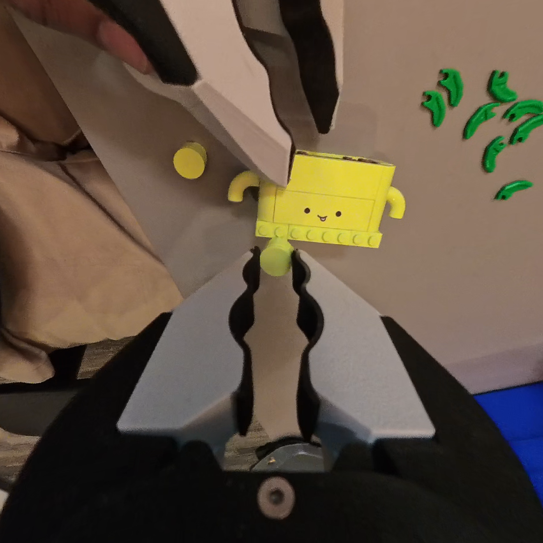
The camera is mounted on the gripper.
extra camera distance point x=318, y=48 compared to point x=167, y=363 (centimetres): 4
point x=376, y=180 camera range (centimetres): 15
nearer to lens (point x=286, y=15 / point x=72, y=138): point x=286, y=15
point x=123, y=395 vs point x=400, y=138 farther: point x=400, y=138
